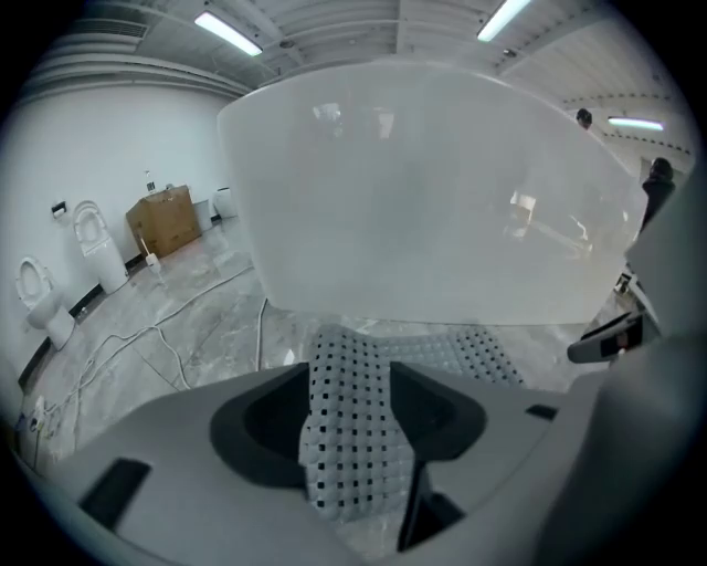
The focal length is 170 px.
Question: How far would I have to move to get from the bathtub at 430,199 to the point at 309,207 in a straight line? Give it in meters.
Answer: 0.243 m.

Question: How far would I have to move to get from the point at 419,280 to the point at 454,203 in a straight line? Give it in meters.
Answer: 0.185 m.

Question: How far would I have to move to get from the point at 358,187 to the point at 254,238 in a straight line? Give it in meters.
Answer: 0.292 m.

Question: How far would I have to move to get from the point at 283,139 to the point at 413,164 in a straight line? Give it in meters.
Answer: 0.256 m.

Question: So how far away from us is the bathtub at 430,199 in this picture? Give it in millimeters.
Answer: 281 mm.

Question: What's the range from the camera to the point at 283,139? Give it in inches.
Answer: 10.0 in.

